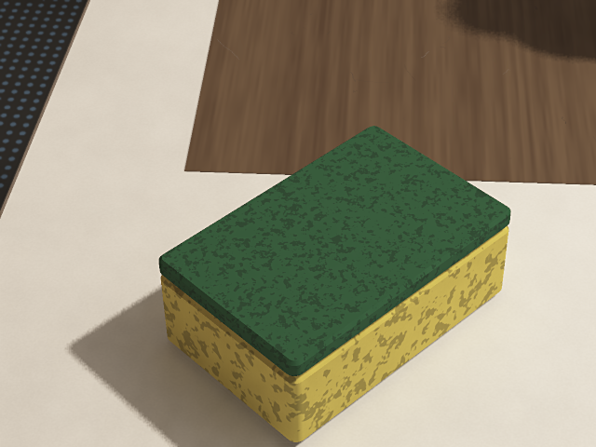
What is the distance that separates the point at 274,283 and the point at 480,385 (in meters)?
0.07

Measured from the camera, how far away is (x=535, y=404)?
39.0cm

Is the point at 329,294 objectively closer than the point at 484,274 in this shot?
Yes

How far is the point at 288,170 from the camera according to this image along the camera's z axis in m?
0.47

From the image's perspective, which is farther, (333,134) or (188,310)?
(333,134)

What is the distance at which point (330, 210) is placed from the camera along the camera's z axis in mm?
401

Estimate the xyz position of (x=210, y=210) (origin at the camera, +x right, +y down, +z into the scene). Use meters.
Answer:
(-0.029, -0.004, 0.454)

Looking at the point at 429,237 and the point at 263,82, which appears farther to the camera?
the point at 263,82

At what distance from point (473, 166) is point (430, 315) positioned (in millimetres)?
88

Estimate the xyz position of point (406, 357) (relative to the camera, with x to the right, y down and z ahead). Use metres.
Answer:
(0.032, 0.039, 0.399)

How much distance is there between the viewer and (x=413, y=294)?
385 mm

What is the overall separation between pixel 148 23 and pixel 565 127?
168mm

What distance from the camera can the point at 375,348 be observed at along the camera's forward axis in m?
0.38

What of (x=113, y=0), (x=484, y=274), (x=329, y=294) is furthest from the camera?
(x=113, y=0)

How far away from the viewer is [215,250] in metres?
0.39

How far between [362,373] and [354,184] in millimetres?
59

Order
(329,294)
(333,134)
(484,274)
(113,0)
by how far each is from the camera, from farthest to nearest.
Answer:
(113,0)
(333,134)
(484,274)
(329,294)

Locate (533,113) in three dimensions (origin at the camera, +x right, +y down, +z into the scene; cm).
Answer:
(8.4, -4.0, 49.0)

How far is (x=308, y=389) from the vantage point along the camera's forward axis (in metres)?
0.37

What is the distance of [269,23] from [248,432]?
20.3cm

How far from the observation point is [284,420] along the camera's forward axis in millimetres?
376

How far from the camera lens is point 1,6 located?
7.370ft

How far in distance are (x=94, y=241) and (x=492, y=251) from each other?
130mm
